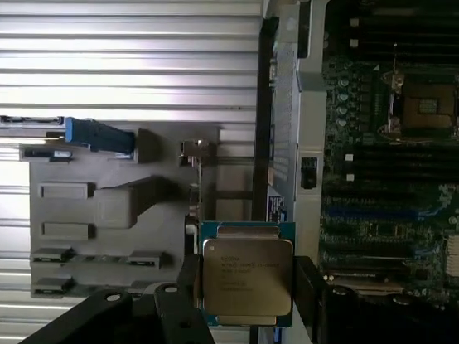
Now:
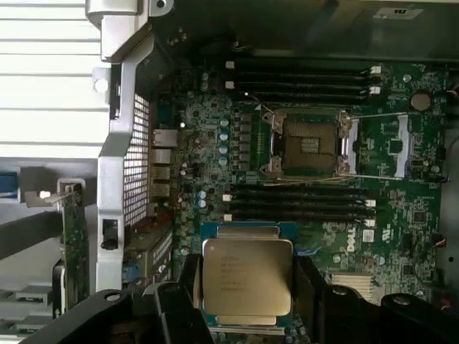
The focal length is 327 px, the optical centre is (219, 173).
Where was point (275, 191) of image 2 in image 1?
[392, 153]
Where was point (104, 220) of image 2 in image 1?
[303, 159]
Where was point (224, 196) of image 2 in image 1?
[347, 156]
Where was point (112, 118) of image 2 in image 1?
[300, 56]
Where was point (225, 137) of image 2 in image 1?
[346, 97]
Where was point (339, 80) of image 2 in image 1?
out of view
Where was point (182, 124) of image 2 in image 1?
hidden
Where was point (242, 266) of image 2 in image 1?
moved
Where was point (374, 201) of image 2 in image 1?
out of view
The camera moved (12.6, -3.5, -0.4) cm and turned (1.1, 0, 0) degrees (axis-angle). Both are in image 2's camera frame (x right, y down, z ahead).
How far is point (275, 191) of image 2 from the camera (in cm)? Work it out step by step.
In image 1: (392, 153)
Lens distortion: small
With the camera's turn undone = (392, 153) rotated by (-1.1, 0, 0) degrees = (392, 159)
Disparity in x = 392 − 275 = 117 px
Pixels from centre = 392 − 219 = 173 px
Depth = (focal length × move right − pixels from centre × move ahead) ÷ disparity = (327 × 12.6 − 173 × (-0.4)) ÷ 117 = (4120.2 − (-69.2)) ÷ 117 = 4189.4 ÷ 117 = 35.8 cm
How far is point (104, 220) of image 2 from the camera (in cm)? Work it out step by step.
In image 1: (303, 159)
Lens distortion: small
With the camera's turn undone = (303, 159) rotated by (-1.1, 0, 0) degrees = (303, 165)
Disparity in x = 303 − 104 = 199 px
Pixels from centre = 303 − 219 = 84 px
Depth = (focal length × move right − pixels from centre × move ahead) ÷ disparity = (327 × 12.6 − 84 × (-0.4)) ÷ 199 = (4120.2 − (-33.6)) ÷ 199 = 4153.8 ÷ 199 = 20.9 cm
